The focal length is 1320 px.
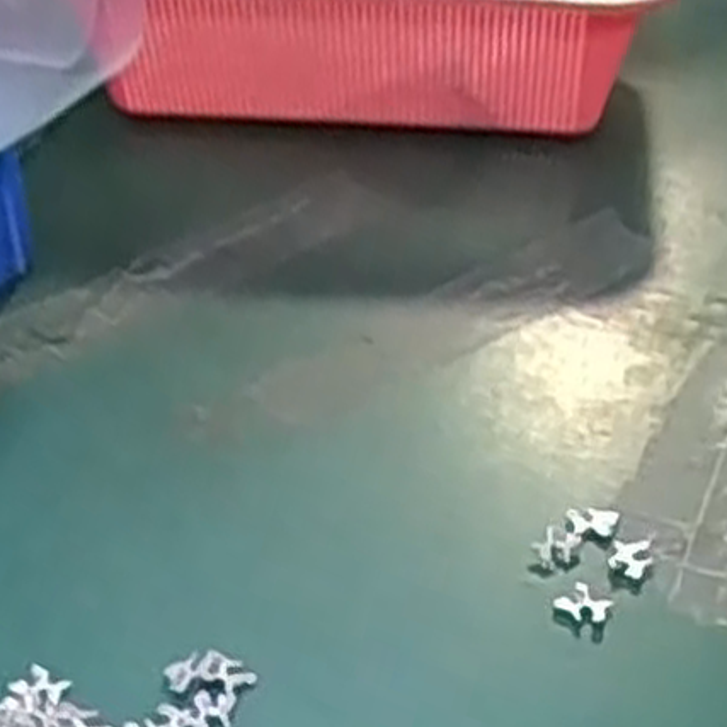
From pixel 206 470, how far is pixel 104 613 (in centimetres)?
7.3

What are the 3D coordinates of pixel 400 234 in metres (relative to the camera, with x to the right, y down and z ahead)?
(0.016, -0.056, 0.585)

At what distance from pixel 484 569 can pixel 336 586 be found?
46 mm

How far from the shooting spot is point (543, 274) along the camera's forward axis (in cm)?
55.1

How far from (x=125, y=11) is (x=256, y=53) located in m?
0.06

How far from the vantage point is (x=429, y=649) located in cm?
37.9

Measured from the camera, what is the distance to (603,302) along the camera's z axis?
0.53 metres

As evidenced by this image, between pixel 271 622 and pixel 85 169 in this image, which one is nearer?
pixel 271 622

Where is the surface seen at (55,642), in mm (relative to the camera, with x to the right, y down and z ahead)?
(-89, 80, 377)

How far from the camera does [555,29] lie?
22.98 inches

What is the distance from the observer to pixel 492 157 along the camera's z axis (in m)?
0.64

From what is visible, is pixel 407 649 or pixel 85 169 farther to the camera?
pixel 85 169

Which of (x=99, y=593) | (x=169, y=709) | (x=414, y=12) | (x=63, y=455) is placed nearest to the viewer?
(x=169, y=709)

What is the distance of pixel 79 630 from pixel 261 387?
128 mm

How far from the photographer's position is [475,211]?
23.43 inches

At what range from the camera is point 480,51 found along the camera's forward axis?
59.9 cm

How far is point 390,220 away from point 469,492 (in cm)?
19.5

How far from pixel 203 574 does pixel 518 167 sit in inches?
11.75

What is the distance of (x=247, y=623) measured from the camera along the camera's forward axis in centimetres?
38.3

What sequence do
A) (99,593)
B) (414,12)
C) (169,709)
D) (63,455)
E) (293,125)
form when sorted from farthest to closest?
1. (293,125)
2. (414,12)
3. (63,455)
4. (99,593)
5. (169,709)

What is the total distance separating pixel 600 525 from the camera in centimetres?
41.7

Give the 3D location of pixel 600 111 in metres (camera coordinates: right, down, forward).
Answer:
(0.110, -0.116, 0.623)
